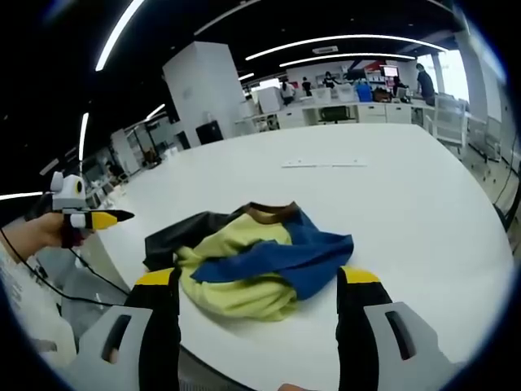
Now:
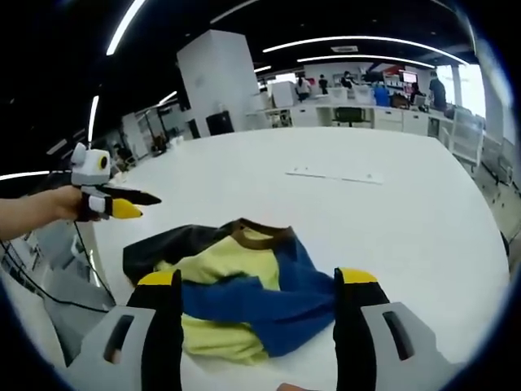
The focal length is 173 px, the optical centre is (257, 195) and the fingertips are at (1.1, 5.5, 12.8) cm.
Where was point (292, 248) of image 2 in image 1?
[298, 217]
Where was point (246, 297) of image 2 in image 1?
[268, 253]
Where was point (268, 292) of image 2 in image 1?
[286, 247]
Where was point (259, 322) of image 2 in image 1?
[283, 269]
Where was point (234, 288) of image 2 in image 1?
[256, 250]
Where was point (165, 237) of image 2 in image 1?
[185, 223]
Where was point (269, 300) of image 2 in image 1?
[288, 251]
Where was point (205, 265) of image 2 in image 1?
[227, 238]
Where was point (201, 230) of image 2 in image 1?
[216, 216]
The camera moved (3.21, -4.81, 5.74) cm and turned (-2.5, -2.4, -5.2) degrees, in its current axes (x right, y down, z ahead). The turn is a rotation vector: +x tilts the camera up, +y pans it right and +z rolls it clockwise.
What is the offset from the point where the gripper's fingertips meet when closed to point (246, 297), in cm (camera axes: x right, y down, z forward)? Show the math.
Match in image 1: (268, 253)
Lens distortion: too large to triangulate
Depth ≈ 17.6 cm
Right of the camera ≈ -1.3 cm
Down from the camera ≈ 11.9 cm
Offset = (right, down, depth) - fingertips = (-1.3, 11.9, 17.6) - (1.1, 5.5, 12.8) = (-2.4, 6.4, 4.8) cm
Between the fingers? no
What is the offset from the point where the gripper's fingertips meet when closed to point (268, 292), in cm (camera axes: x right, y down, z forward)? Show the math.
Match in image 1: (286, 247)
Lens distortion: too large to triangulate
Depth ≈ 18.0 cm
Right of the camera ≈ 1.3 cm
Down from the camera ≈ 11.4 cm
Offset = (right, down, depth) - fingertips = (1.3, 11.4, 18.0) - (1.1, 5.5, 12.8) = (0.2, 5.9, 5.2) cm
Between the fingers? no
